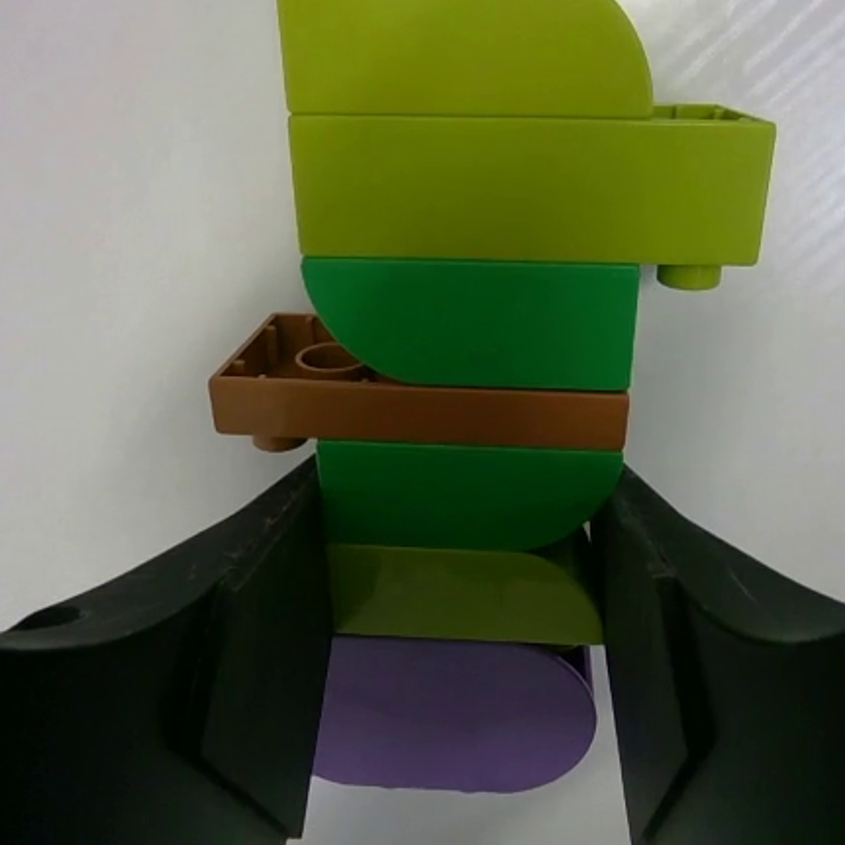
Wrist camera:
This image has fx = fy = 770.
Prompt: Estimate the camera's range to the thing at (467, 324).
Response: About 0.110 m

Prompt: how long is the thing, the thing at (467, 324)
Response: About 0.045 m

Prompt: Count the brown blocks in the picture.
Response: One

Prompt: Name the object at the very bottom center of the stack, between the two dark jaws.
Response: It is a purple toy block with a rounded end.

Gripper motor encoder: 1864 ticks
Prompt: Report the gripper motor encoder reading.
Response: 1864 ticks

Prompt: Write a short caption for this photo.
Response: Gripper holding a colorful toy block stack

